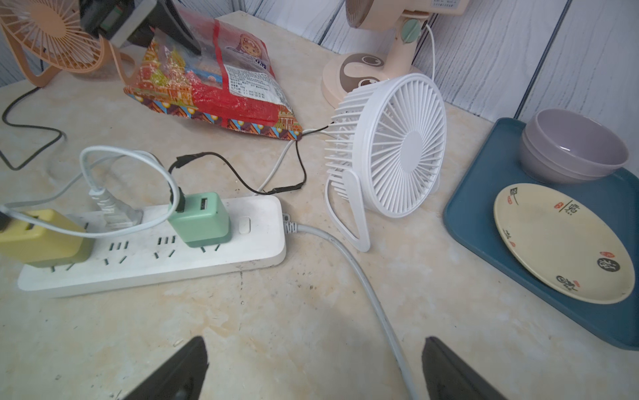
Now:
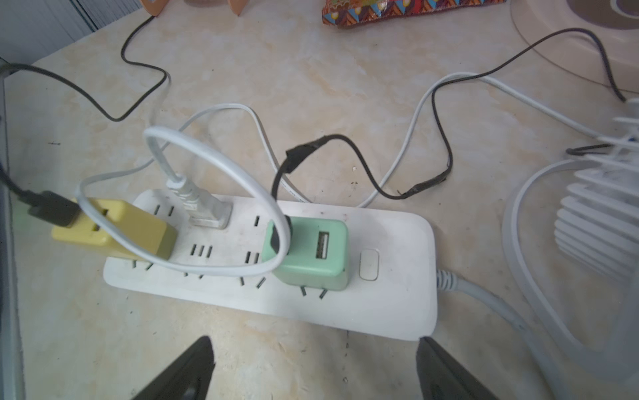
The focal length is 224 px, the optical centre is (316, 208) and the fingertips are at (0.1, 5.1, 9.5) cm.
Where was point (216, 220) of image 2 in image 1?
[130, 221]
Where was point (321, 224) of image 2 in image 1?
[203, 194]
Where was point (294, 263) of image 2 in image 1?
[186, 215]
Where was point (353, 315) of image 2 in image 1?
[237, 253]
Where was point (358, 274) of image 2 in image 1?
[238, 231]
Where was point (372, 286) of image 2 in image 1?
[247, 236]
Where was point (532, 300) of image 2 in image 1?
[340, 229]
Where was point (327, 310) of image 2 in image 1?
[220, 255]
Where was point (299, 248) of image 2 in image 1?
[189, 208]
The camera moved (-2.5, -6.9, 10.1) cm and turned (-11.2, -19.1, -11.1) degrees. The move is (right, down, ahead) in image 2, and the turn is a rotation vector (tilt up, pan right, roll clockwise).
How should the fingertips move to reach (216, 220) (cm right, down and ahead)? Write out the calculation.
In image 1: (130, 221)
Lens distortion: small
Corrected for the turn = (130, 221) rotated by (11.2, 19.1, 11.1) degrees = (234, 155)
Shift in y = 155 − 220 = -65 px
Pixels from centre = 155 − 208 = -53 px
Depth = (focal length × move down − pixels from centre × move ahead) ÷ shift = (224 × (-6.9) − (-53) × 10.1) ÷ (-65) = (-1545.6 − (-535.3)) ÷ (-65) = -1010.3 ÷ (-65) = 15.5 cm
Right of the camera = (x − centre x) × depth ÷ focal length = (216 − 316) × 15.5 ÷ 224 = -6.9 cm
Down from the camera = (y − centre y) × depth ÷ focal length = (220 − 208) × 15.5 ÷ 224 = 0.8 cm
From the fingertips = (right, down, depth) − fingertips = (-6.9, 0.8, 15.5) − (0.1, 5.1, 9.5) = (-7.0, -4.3, 6.0) cm
If I closed now, would that point be between the fingertips? no
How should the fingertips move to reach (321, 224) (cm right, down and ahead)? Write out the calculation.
In image 1: (203, 194)
Lens distortion: small
Corrected for the turn = (203, 194) rotated by (11.2, 19.1, 11.1) degrees = (292, 139)
Shift in y = 139 − 224 = -85 px
Pixels from centre = 139 − 208 = -69 px
Depth = (focal length × move down − pixels from centre × move ahead) ÷ shift = (224 × (-6.9) − (-69) × 10.1) ÷ (-85) = (-1545.6 − (-696.9)) ÷ (-85) = -848.7 ÷ (-85) = 10.0 cm
Right of the camera = (x − centre x) × depth ÷ focal length = (321 − 316) × 10.0 ÷ 224 = 0.2 cm
Down from the camera = (y − centre y) × depth ÷ focal length = (224 − 208) × 10.0 ÷ 224 = 0.7 cm
From the fingertips = (right, down, depth) − fingertips = (0.2, 0.7, 10.0) − (0.1, 5.1, 9.5) = (0.1, -4.4, 0.5) cm
If I closed now, would that point be between the fingertips? no
